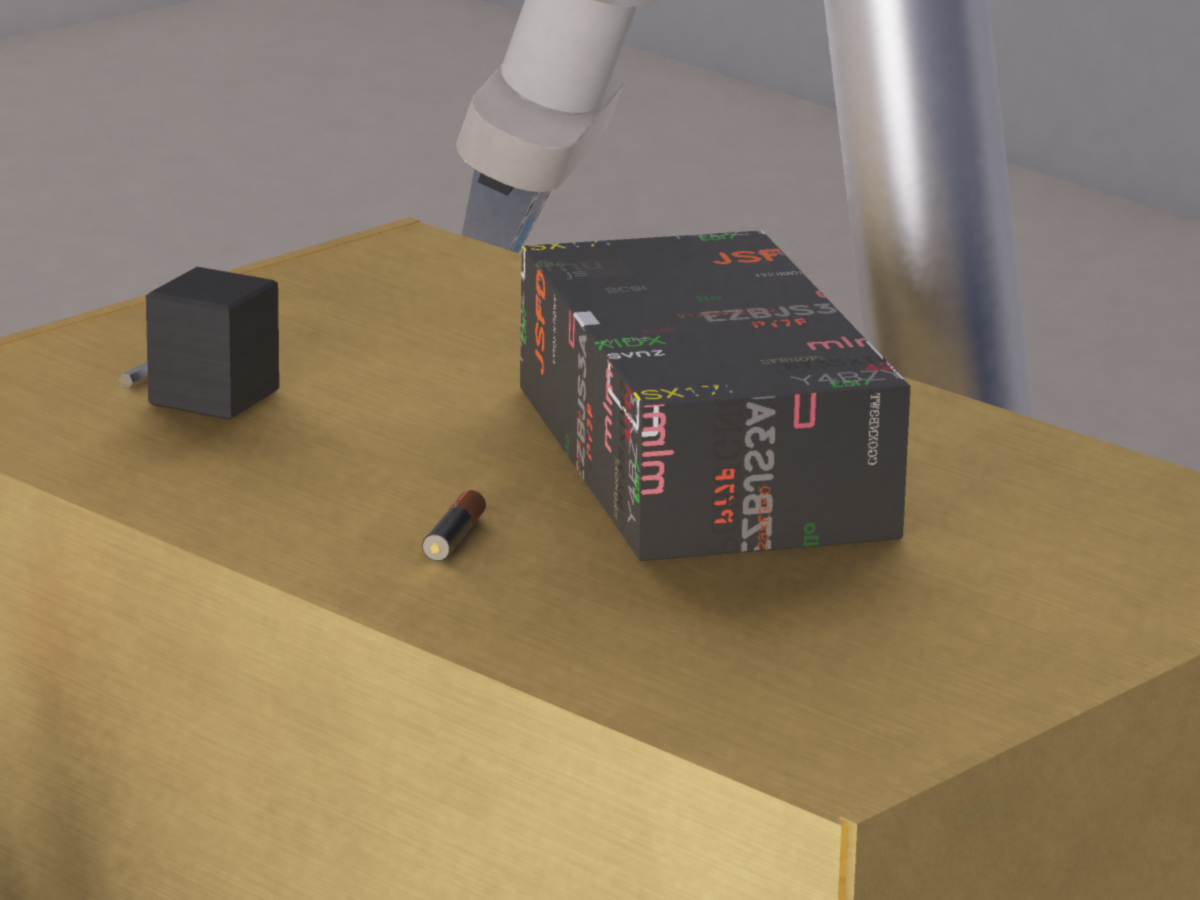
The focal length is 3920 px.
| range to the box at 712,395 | 137cm. |
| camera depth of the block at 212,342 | 150cm. |
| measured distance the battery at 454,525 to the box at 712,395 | 10cm. |
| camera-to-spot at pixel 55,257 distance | 458cm. |
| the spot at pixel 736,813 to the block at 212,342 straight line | 37cm. |
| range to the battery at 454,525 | 139cm. |
